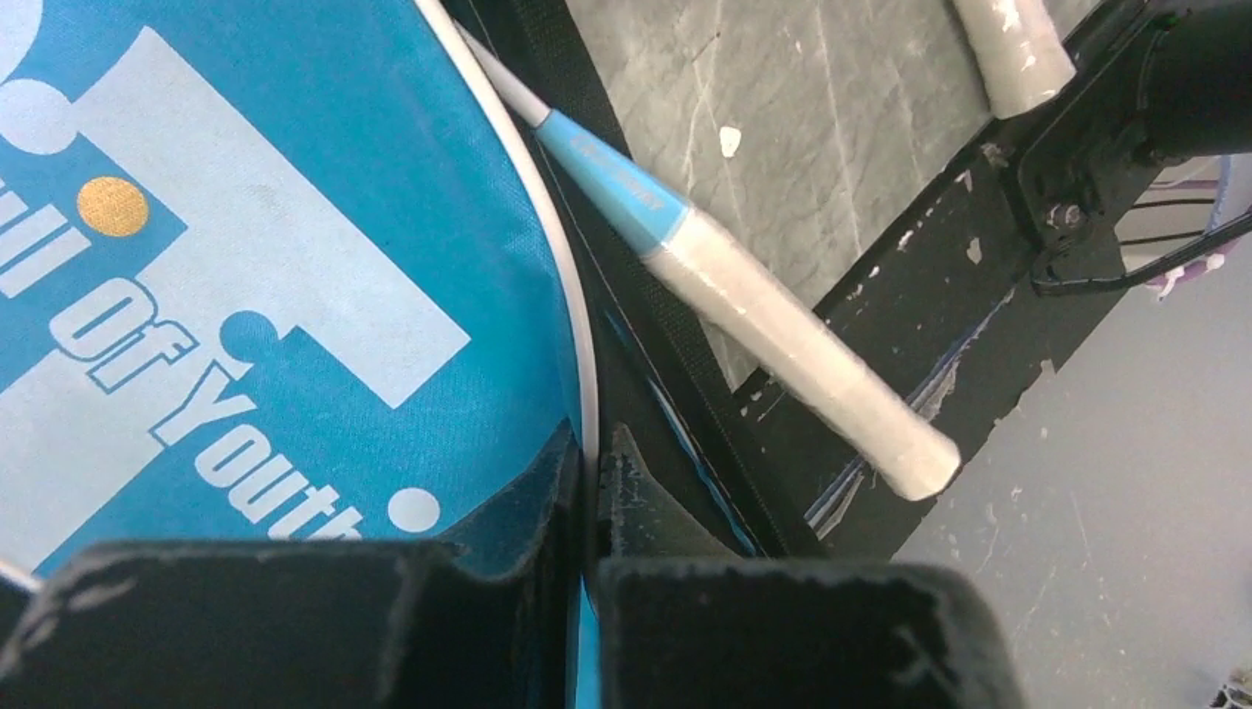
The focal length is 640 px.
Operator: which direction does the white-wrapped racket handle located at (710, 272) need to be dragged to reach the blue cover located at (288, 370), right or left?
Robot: left
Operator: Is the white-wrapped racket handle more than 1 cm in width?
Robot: yes
